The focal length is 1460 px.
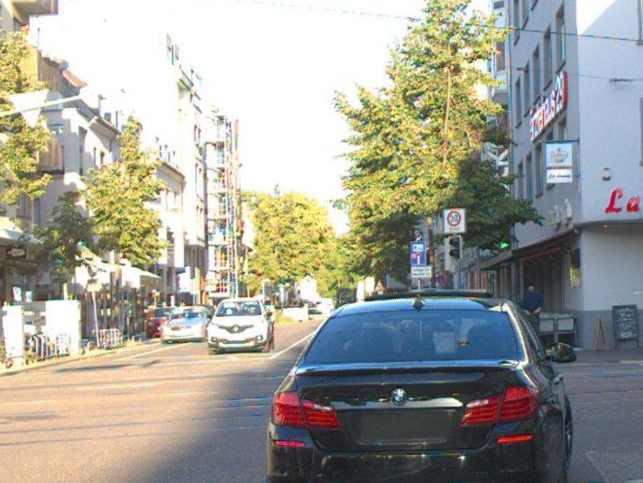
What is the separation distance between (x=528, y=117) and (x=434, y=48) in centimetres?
1197

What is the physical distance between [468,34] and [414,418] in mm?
35758

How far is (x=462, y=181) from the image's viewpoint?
41778 millimetres

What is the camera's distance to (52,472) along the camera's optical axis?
1258 centimetres

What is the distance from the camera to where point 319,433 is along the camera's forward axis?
8.03 m

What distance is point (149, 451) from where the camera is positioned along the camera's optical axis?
552 inches

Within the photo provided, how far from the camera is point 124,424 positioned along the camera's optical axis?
57.2ft

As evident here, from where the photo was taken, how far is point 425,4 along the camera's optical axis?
4209 cm

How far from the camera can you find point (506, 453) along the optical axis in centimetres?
795

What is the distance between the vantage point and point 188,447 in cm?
1442

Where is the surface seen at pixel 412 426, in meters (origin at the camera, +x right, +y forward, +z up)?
(0.51, 8.01, -0.97)

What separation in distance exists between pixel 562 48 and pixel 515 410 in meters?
36.4

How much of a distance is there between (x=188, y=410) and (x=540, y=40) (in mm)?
31100

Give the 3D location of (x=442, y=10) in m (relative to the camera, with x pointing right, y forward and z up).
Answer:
(3.53, 42.31, 6.38)

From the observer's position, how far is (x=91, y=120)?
243 ft

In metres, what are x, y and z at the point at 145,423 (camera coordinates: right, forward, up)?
(-2.10, 17.53, -2.07)
